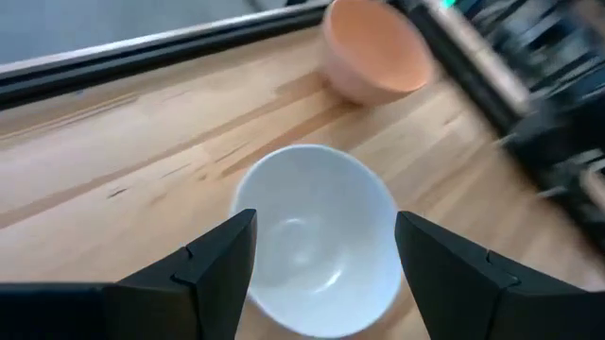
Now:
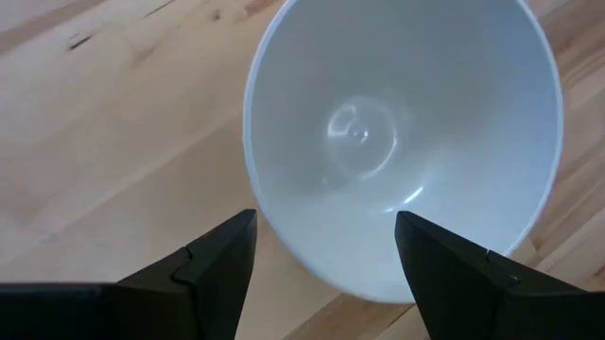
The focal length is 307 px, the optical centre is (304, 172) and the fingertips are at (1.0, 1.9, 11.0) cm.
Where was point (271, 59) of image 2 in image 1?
[243, 196]
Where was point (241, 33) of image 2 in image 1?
[218, 186]
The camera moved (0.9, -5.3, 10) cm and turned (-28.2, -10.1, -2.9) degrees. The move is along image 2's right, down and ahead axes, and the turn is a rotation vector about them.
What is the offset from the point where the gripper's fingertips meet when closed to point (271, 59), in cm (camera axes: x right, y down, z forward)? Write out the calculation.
In image 1: (243, 196)
Lens distortion: small
Without the rotation = (243, 196) rotated by (28.2, 10.1, 2.9) degrees = (299, 36)
Shift in x = 299 − 271 = 28 px
Pixels from centre = 299 − 304 = -5 px
Depth = (focal length × move right − pixels from centre × move ahead) ÷ shift = (307 × 0.9 − (-5) × 10) ÷ 28 = (276.3 − (-50)) ÷ 28 = 326.3 ÷ 28 = 11.7 cm
Right of the camera = (x − centre x) × depth ÷ focal length = (271 − 304) × 11.7 ÷ 307 = -1.3 cm
Down from the camera = (y − centre y) × depth ÷ focal length = (59 − 172) × 11.7 ÷ 307 = -4.3 cm
From the fingertips = (right, down, depth) − fingertips = (-1.3, -4.3, 11.7) − (1.0, 1.9, 11.0) = (-2.3, -6.2, 0.7) cm
If I closed now, would that point be between the fingertips? no
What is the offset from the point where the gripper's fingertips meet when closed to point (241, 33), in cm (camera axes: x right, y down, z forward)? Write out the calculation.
In image 1: (218, 186)
Lens distortion: small
Without the rotation = (218, 186) rotated by (28.2, 10.1, 2.9) degrees = (273, 23)
Shift in x = 273 − 241 = 32 px
Pixels from centre = 273 − 304 = -31 px
Depth = (focal length × move right − pixels from centre × move ahead) ÷ shift = (307 × 0.9 − (-31) × 10) ÷ 32 = (276.3 − (-310)) ÷ 32 = 586.3 ÷ 32 = 18.3 cm
Right of the camera = (x − centre x) × depth ÷ focal length = (241 − 304) × 18.3 ÷ 307 = -3.8 cm
Down from the camera = (y − centre y) × depth ÷ focal length = (33 − 172) × 18.3 ÷ 307 = -8.3 cm
From the fingertips = (right, down, depth) − fingertips = (-3.8, -8.3, 18.3) − (1.0, 1.9, 11.0) = (-4.8, -10.2, 7.3) cm
If I closed now, would that point be between the fingertips? no
